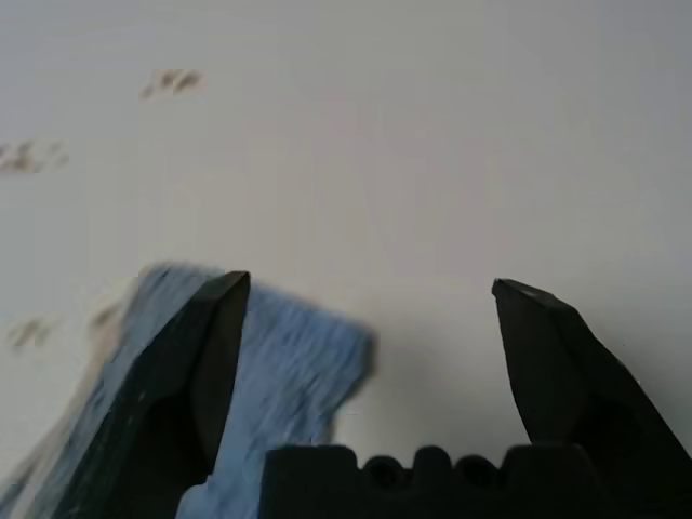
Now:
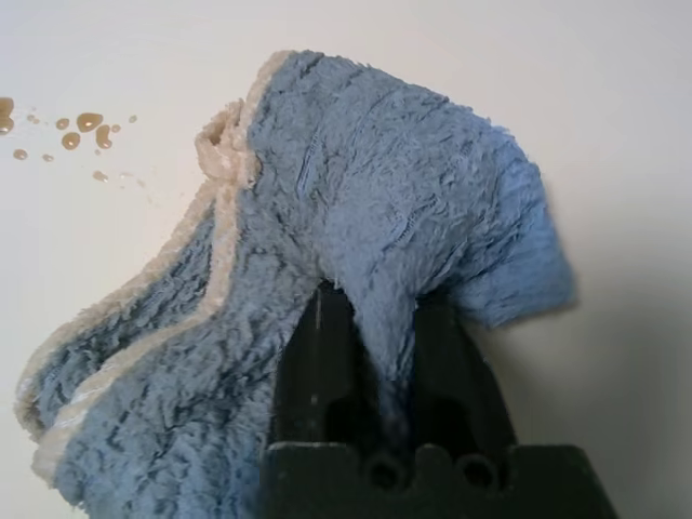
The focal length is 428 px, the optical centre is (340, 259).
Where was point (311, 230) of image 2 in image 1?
hidden
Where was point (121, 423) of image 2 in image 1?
out of view
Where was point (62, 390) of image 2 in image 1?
out of view
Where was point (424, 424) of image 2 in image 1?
on the gripper
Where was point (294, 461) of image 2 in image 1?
on the gripper
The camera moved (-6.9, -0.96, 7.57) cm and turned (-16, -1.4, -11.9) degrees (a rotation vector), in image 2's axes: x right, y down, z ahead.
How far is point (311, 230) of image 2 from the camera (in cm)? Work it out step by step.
Same point in image 1: hidden, so can't triangulate
Depth ≈ 10.8 cm
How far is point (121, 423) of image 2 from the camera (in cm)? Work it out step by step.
Same point in image 1: out of view, so can't triangulate
Depth ≈ 9.1 cm
